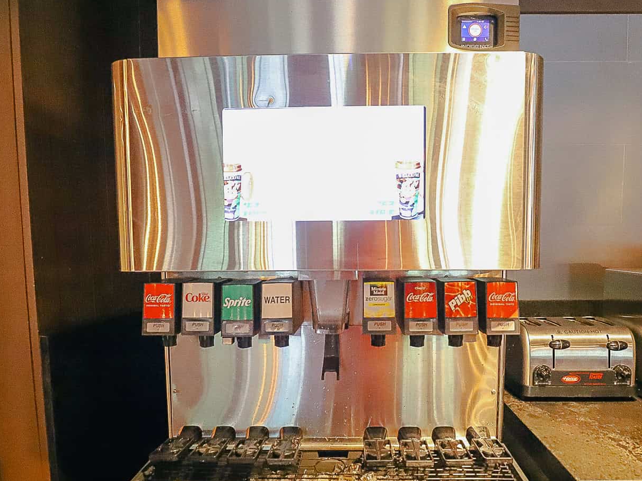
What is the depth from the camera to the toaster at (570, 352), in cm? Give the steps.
Opposite edges: (505, 357), (636, 357)
Physical size across the line of sight ≈ 33.4 cm
Size in the image = 636 − 505 = 131 px
Focal length ≈ 490 px
Depth = focal length × physical size / size in the image = 490 × 33.4 / 131 = 124.9 cm
